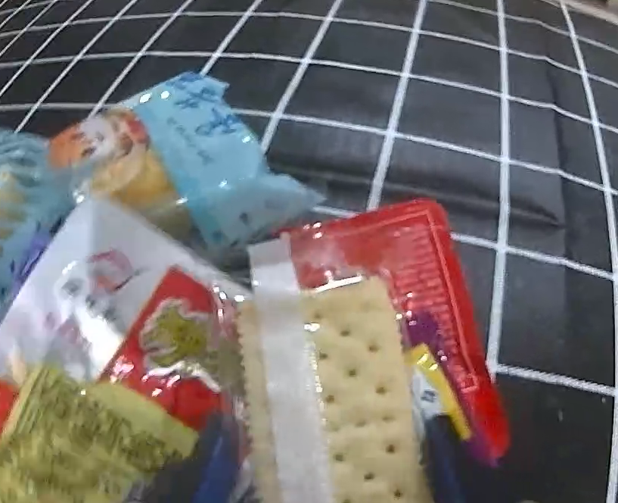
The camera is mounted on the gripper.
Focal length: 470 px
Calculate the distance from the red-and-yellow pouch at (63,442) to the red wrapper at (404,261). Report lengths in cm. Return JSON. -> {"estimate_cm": 11.1}
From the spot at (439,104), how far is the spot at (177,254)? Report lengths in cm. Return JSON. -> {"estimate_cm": 13.9}
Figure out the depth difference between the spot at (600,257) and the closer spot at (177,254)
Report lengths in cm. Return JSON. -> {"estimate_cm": 2.7}
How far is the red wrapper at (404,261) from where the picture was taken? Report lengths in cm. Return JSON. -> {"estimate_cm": 14.1}
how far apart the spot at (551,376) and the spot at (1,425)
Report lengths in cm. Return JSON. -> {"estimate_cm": 16.5}
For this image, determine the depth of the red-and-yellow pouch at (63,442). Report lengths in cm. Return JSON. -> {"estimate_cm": 10.0}
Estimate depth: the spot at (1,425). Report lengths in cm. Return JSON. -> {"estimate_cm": 9.7}
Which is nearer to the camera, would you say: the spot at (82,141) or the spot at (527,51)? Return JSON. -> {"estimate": "spot at (82,141)"}
